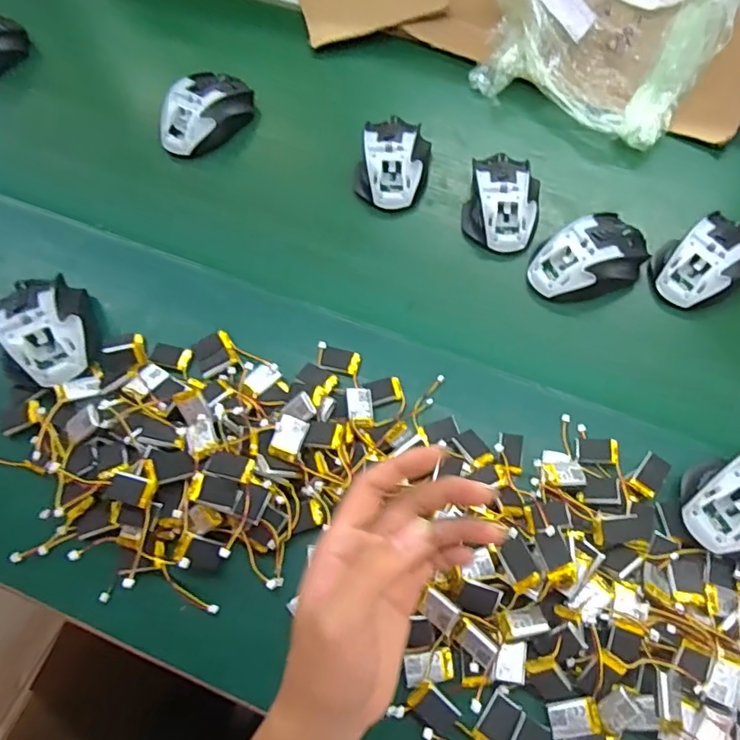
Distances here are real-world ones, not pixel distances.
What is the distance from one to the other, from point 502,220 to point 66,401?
410 mm

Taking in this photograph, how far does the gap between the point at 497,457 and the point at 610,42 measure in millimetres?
524

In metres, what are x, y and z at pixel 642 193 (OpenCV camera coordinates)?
(0.292, -0.187, 0.552)

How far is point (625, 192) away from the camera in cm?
55.6

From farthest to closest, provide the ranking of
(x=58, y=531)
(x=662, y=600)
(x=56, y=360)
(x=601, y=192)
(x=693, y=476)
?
(x=601, y=192), (x=56, y=360), (x=58, y=531), (x=693, y=476), (x=662, y=600)

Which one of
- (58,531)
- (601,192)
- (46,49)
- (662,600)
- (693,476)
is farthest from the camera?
(46,49)

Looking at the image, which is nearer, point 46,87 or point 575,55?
point 575,55

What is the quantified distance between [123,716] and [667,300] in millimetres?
931

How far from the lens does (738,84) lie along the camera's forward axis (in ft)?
1.889

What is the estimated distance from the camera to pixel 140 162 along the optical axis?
1.007 m

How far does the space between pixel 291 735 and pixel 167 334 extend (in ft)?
1.273

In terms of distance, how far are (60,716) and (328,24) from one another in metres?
0.950

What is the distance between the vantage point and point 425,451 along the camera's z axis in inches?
11.63

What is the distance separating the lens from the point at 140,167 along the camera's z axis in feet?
3.323

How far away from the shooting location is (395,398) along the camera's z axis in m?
0.457

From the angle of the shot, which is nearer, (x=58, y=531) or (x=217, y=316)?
(x=58, y=531)

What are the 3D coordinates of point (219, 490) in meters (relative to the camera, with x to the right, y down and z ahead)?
(-0.104, 0.088, 0.412)

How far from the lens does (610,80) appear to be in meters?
0.603

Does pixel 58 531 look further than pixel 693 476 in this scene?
Yes

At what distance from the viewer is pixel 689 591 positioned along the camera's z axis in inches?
13.32

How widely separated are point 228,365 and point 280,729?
0.289 meters

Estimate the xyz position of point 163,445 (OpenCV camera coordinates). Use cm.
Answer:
(-15.4, 6.0, 44.8)

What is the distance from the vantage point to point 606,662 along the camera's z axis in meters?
0.330
